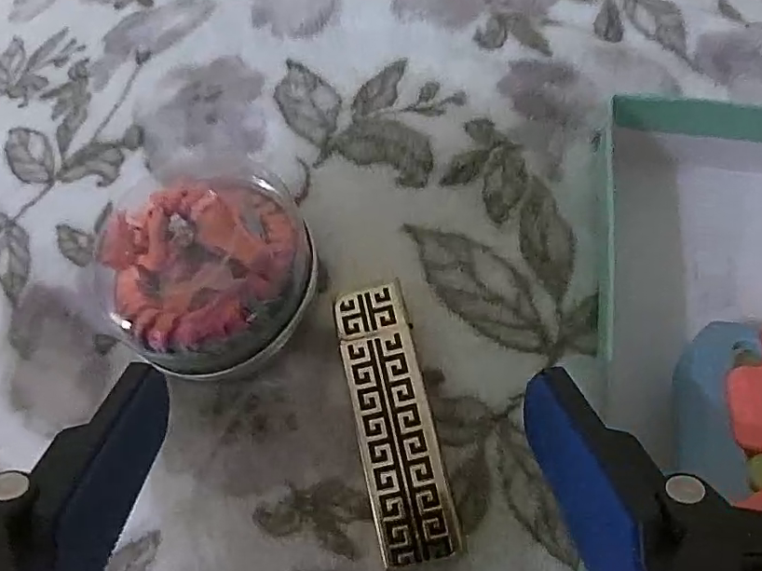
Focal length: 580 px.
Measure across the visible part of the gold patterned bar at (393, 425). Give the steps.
True size ≈ 1.9 cm
Endpoints: (357, 433), (430, 417)
Apparent size = sqrt((430 - 357)^2 + (433 - 417)^2) = 75 px
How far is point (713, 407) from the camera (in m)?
0.110
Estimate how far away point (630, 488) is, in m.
0.068
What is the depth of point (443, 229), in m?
0.182
